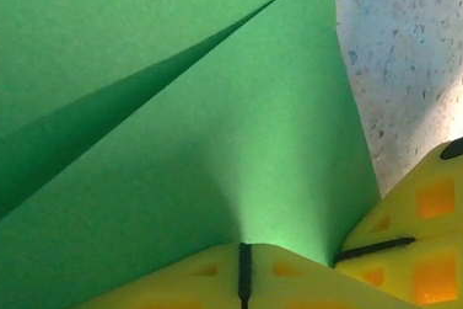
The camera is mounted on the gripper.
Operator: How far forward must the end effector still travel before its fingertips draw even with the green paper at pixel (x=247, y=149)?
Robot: 0.3 in
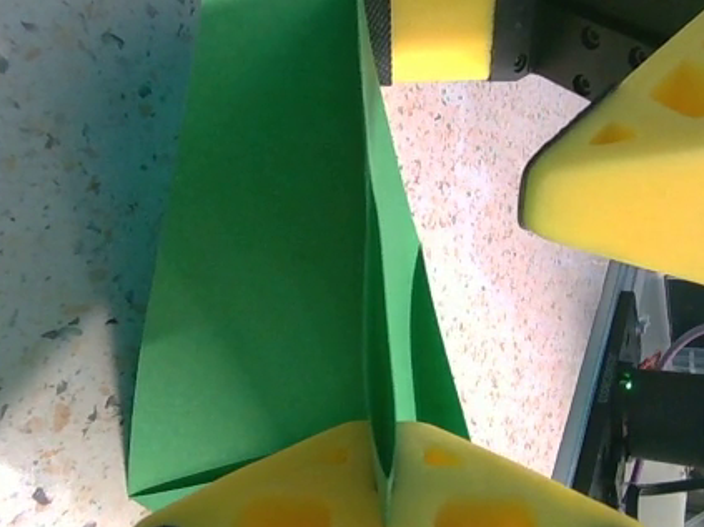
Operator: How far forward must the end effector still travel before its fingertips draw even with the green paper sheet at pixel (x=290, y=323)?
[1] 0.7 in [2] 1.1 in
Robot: 2
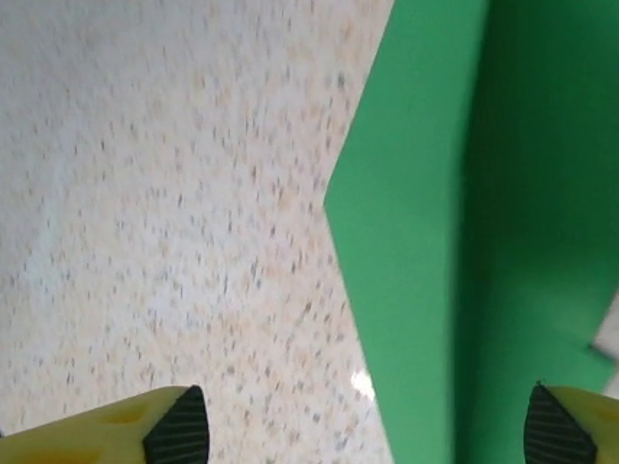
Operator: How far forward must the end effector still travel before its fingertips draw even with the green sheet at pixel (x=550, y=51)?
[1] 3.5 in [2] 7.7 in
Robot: 1
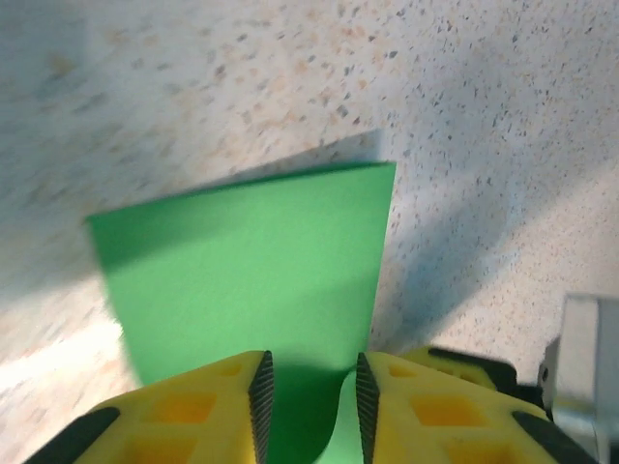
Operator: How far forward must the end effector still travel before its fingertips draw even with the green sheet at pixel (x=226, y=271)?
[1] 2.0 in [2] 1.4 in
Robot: 2
